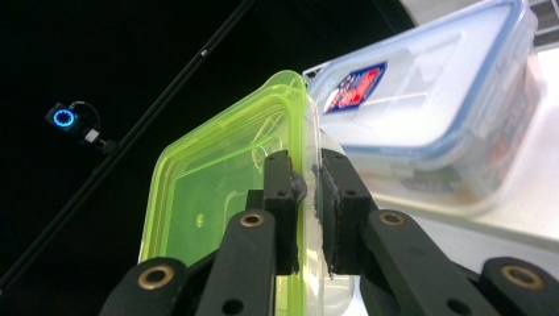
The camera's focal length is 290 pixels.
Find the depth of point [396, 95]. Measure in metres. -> 0.194 metres
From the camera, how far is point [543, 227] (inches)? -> 5.7 inches
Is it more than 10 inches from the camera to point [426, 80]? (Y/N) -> N
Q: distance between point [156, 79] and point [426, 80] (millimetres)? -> 1098 millimetres
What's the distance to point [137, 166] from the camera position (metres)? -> 1.073 metres
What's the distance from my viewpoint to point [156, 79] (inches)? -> 42.9 inches
